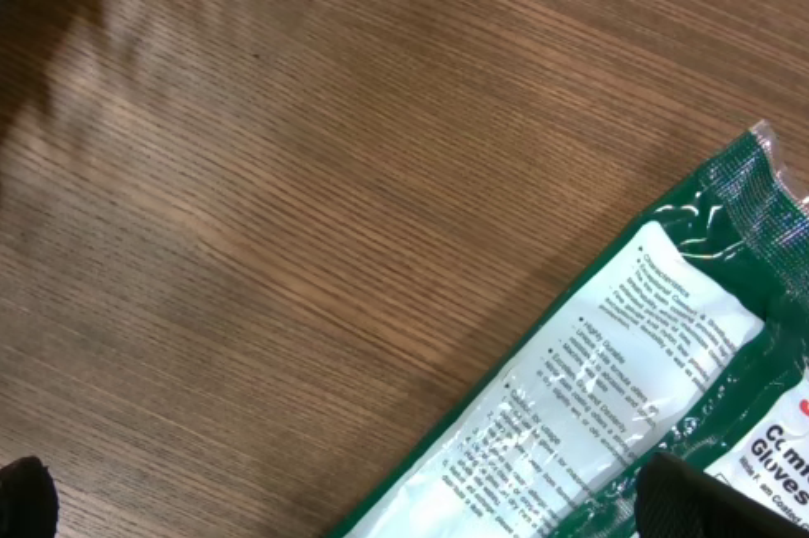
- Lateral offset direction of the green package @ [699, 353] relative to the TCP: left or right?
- right
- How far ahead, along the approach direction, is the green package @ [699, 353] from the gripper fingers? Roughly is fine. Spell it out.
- eighty-one millimetres
